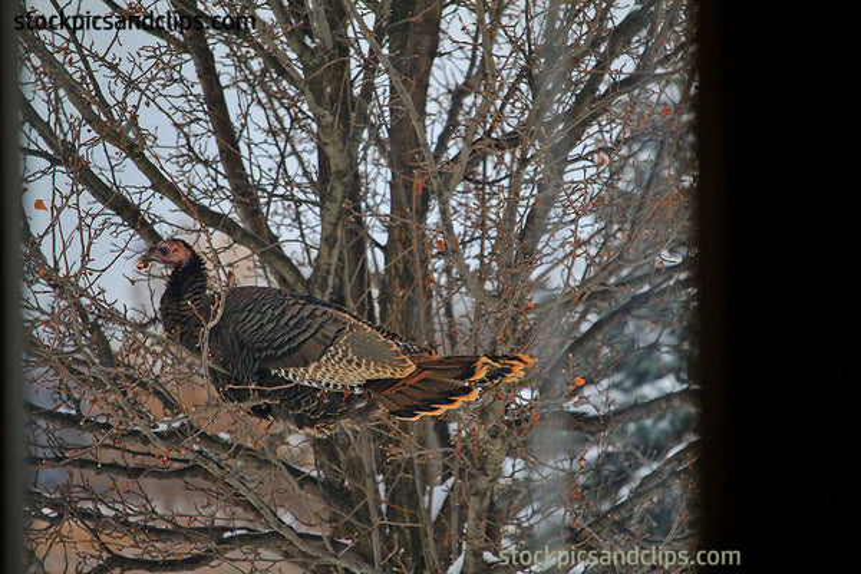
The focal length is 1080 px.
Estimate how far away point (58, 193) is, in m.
2.29
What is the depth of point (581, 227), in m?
2.38
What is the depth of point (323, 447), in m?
3.04
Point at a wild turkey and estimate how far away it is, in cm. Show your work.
Position in the image: (312, 353)
Opposite edges: (160, 307), (521, 376)
Apparent size = sqrt((521 - 160)^2 + (376 - 307)^2) = 368 px
True size ≈ 82.0 cm
Depth = focal length * true size / apparent size = 1080 * 82.0 / 368 = 240.7 cm
